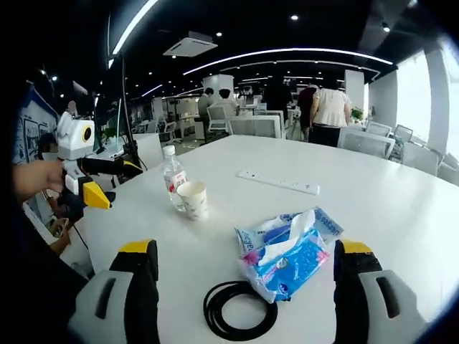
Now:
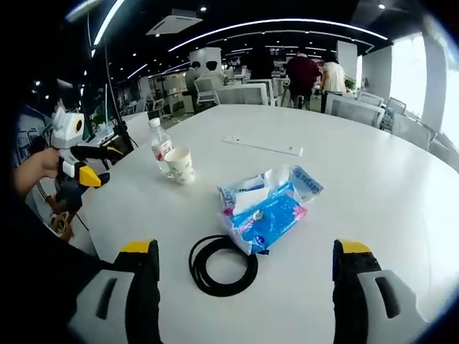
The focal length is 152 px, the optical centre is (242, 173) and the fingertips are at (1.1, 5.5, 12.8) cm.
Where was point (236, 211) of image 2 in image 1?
[262, 261]
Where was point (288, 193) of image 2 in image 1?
[312, 238]
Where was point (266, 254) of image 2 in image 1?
[287, 300]
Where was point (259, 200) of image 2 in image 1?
[285, 249]
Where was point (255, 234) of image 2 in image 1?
[279, 283]
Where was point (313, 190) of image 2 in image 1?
[333, 233]
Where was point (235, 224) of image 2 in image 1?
[259, 274]
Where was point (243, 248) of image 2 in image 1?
[266, 297]
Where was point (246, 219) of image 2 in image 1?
[269, 268]
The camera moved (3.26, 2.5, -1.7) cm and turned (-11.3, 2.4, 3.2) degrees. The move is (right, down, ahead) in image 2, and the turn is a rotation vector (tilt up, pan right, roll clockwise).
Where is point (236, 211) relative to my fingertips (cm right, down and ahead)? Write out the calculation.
Same point in image 1: (262, 261)
Lens distortion: too large to triangulate
Estimated depth ~ 20.9 cm
Right of the camera = (x - centre x) * depth / focal length = (236 - 242) * 20.9 / 152 = -0.8 cm
Down from the camera = (y - centre y) * depth / focal length = (211 - 173) * 20.9 / 152 = 5.2 cm
Offset = (right, down, depth) - fingertips = (-0.8, 5.2, 20.9) - (1.1, 5.5, 12.8) = (-1.9, -0.3, 8.1) cm
Between the fingers? no
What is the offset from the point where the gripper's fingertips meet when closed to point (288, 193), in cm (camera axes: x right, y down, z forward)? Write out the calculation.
Same point in image 1: (312, 238)
Lens distortion: too large to triangulate
Estimated depth ~ 26.1 cm
Right of the camera ~ 8.2 cm
Down from the camera ~ 3.4 cm
Offset = (right, down, depth) - fingertips = (8.2, 3.4, 26.1) - (1.1, 5.5, 12.8) = (7.1, -2.1, 13.3) cm
Between the fingers? no
